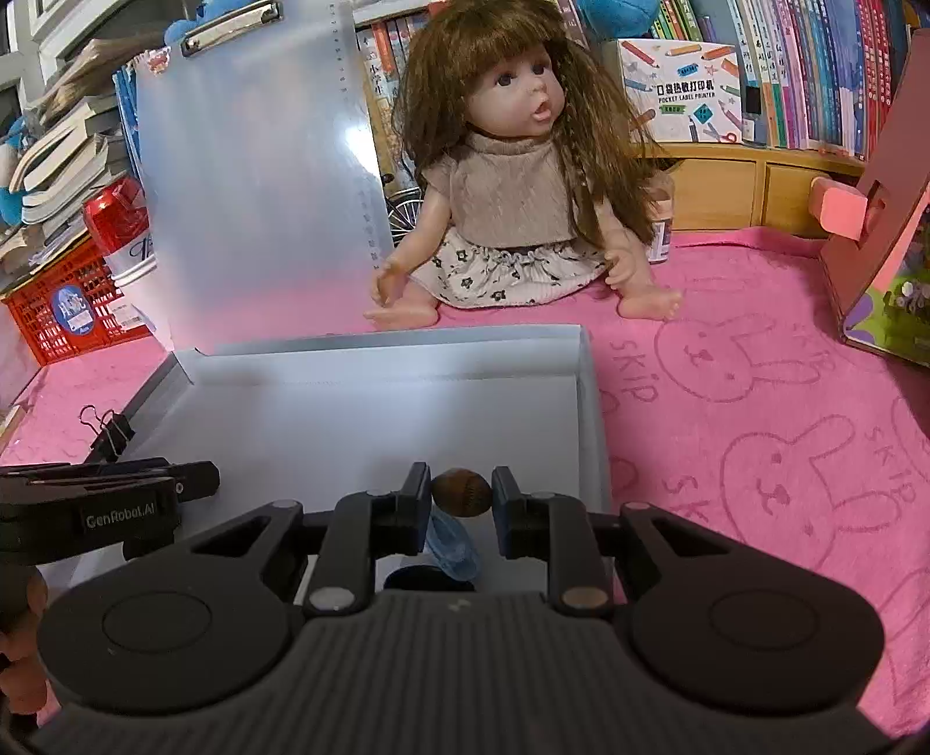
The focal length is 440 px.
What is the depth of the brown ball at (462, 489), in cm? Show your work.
Physical span: about 1.6 cm
Edges: (462, 468), (462, 517)
Apparent span = 517 - 468 = 49 px
Depth = focal length * physical span / apparent span = 440 * 1.6 / 49 = 14.4 cm
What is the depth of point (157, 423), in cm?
26.4
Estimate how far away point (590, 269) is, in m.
0.299
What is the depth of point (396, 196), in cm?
33.3
